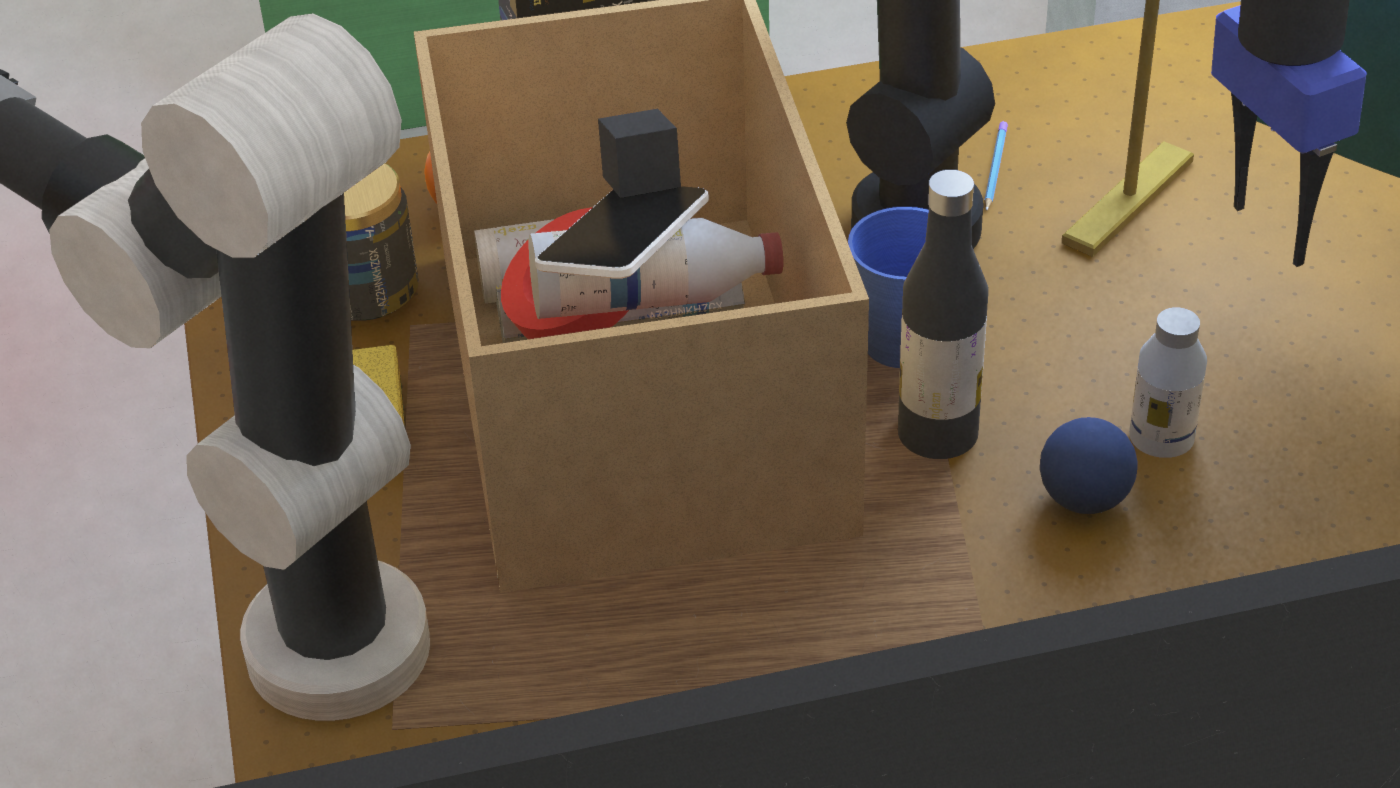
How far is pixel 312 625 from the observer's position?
1481 mm

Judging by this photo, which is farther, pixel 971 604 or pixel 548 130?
pixel 548 130

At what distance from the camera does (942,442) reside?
5.457 feet

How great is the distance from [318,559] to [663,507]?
0.821ft

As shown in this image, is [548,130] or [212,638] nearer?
[548,130]

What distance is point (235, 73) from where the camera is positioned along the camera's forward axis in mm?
1198

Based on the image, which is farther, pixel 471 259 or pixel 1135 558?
pixel 471 259

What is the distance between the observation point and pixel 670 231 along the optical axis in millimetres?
1590

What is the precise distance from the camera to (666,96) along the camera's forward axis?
1790mm

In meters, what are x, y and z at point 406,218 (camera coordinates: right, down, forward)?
(-0.230, -0.137, 1.783)

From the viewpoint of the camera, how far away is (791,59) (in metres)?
3.288

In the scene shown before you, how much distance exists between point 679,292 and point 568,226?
148 millimetres

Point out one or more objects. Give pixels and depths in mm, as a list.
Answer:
- ball [1088,465]: 1583 mm

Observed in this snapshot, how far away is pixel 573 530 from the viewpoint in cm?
156.2

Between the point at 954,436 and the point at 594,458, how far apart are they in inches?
11.52

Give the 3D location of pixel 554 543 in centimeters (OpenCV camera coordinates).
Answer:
(-10.0, 10.3, 156.7)

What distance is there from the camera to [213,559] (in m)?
1.623

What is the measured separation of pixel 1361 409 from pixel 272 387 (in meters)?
0.832
